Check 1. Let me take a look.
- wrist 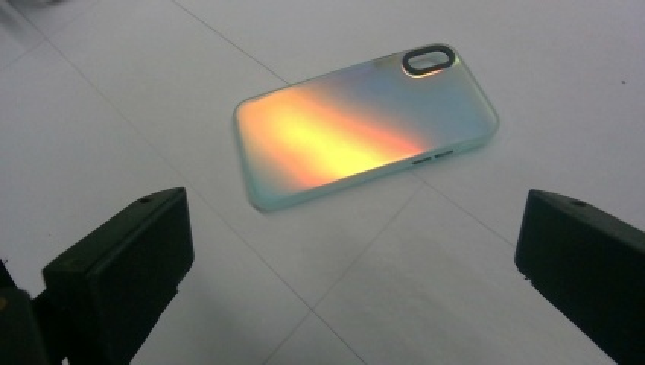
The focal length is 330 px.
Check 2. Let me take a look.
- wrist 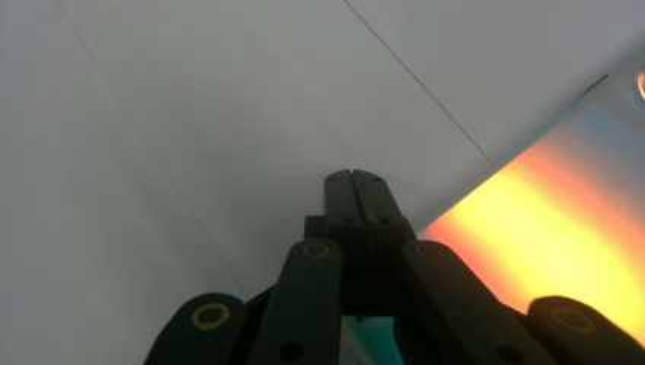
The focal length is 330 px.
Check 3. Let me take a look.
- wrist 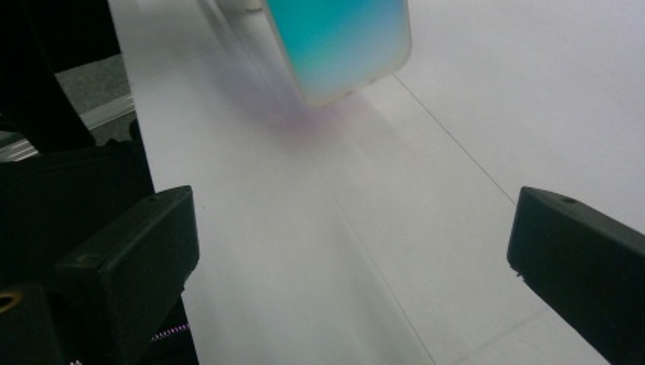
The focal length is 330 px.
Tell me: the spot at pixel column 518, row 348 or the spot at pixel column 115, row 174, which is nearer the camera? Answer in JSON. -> {"result": "spot at pixel column 518, row 348"}
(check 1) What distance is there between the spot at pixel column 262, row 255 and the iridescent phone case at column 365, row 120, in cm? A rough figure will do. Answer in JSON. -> {"result_cm": 10}
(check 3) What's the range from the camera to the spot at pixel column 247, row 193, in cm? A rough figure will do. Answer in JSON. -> {"result_cm": 23}
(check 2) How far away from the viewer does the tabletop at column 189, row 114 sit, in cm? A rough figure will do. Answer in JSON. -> {"result_cm": 13}
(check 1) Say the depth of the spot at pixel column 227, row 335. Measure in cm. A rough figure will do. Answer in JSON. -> {"result_cm": 17}
